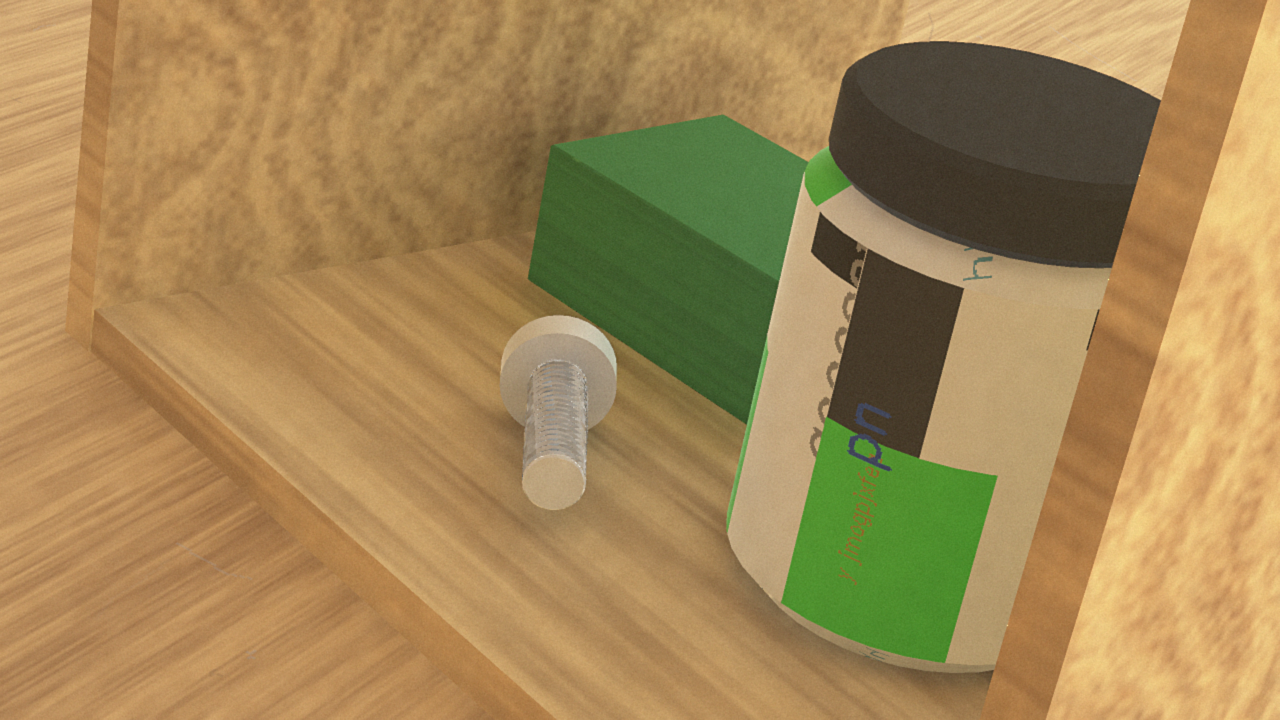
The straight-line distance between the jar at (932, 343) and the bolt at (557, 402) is 89 mm.
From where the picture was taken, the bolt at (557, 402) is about 464 mm away.
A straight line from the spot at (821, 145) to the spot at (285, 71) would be 169 mm long.
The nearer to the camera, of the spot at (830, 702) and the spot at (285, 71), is the spot at (830, 702).
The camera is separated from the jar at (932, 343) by 403 mm.
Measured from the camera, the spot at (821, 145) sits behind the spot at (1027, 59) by 183 mm.
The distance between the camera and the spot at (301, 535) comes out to 454 mm.
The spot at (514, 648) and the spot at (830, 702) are 55 mm apart.
